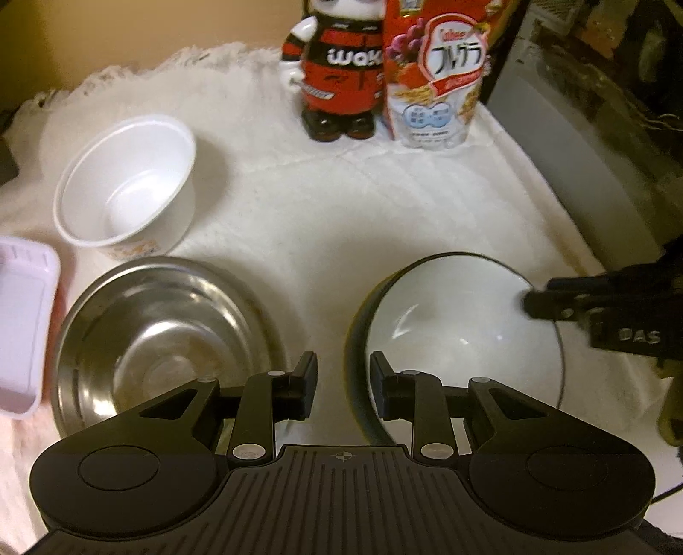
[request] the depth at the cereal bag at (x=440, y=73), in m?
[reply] Maybe 0.282 meters.
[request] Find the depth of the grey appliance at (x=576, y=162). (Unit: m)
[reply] The depth is 0.292 meters.
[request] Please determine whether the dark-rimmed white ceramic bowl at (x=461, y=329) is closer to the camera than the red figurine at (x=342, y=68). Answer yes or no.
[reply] yes
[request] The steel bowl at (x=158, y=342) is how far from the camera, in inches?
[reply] Depth: 8.9 inches.
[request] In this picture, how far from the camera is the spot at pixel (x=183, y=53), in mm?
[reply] Roughly 287 millimeters.
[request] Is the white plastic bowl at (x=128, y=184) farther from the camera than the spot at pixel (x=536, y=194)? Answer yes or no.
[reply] no
